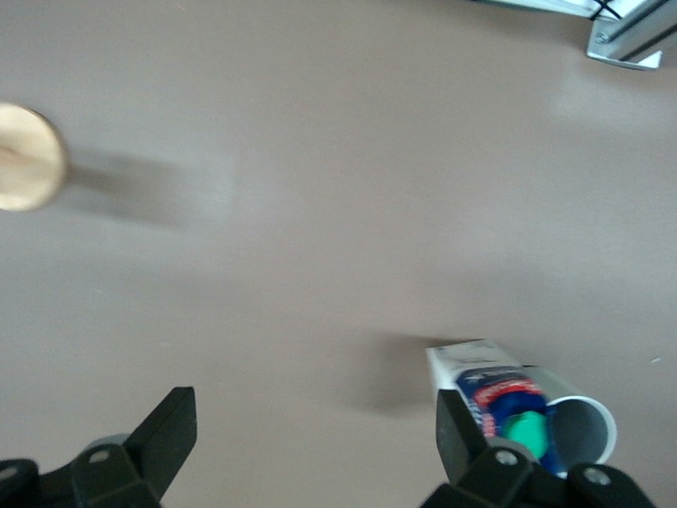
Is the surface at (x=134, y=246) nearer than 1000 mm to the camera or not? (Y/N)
Y

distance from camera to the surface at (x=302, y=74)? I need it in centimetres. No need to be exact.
~47 cm

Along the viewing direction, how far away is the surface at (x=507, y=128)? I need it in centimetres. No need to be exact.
~47 cm

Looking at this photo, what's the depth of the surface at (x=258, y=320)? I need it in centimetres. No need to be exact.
~49 cm

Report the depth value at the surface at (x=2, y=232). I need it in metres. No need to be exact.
~0.50 m

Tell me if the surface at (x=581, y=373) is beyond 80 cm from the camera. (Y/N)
N

